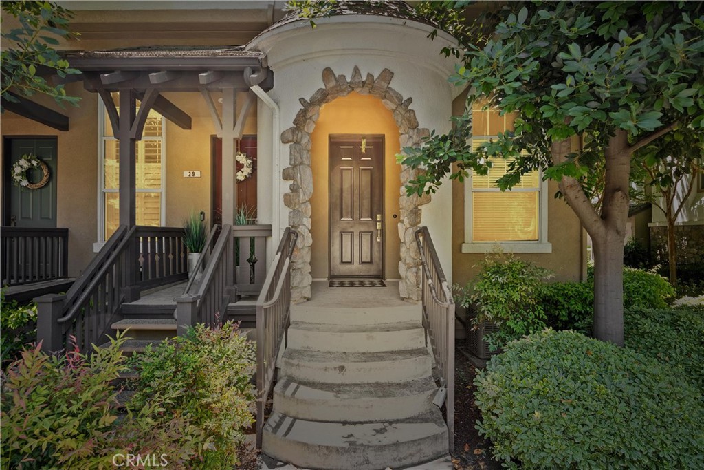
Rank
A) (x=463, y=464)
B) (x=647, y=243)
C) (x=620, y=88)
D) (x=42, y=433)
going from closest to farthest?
(x=42, y=433)
(x=620, y=88)
(x=463, y=464)
(x=647, y=243)

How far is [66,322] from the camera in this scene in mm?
3209

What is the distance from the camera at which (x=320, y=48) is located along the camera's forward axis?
4.14m

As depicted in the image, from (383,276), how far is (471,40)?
3.37m

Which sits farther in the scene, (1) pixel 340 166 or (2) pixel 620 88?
(1) pixel 340 166

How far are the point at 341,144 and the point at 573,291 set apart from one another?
3798 millimetres

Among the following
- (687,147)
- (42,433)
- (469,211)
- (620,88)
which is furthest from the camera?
(469,211)

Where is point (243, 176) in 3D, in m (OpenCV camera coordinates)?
(-1.80, -0.96, 6.08)

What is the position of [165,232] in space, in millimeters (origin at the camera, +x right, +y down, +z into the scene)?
(-2549, -38, 5035)

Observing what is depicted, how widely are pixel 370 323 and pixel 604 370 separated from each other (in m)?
2.10

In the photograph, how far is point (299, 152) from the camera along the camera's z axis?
171 inches

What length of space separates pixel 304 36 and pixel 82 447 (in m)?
4.00

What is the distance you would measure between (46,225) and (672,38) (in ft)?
26.3

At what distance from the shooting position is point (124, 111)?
14.2ft

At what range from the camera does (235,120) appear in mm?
4457

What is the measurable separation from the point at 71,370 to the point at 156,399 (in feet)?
1.63

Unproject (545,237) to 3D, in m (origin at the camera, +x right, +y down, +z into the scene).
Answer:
(2.74, 0.03, 5.22)

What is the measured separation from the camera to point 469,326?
4.96 m

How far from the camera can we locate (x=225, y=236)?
159 inches

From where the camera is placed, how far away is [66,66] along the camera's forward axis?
9.08 ft

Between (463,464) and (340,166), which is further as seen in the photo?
(340,166)

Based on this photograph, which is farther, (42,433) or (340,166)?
(340,166)

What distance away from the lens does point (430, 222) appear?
439cm
